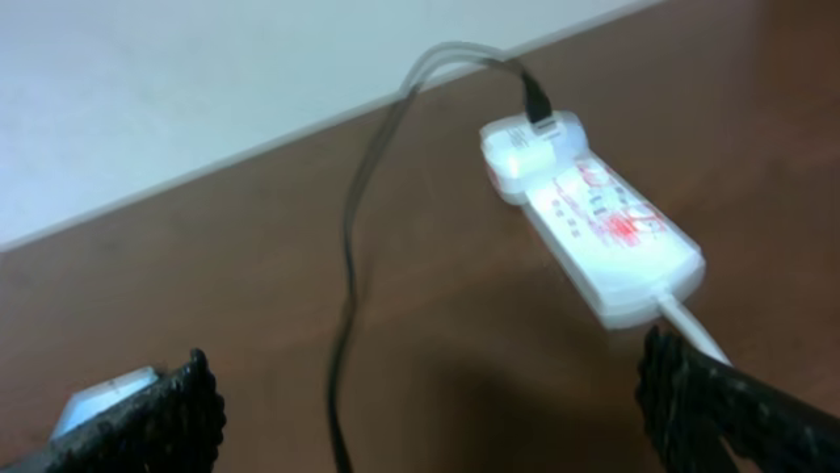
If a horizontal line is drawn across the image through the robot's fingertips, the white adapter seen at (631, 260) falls above it.
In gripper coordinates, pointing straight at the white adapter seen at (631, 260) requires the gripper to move down.
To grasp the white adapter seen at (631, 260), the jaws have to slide right.
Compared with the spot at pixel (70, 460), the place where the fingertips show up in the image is higher.
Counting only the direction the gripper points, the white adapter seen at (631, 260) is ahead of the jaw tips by 14.2 centimetres.
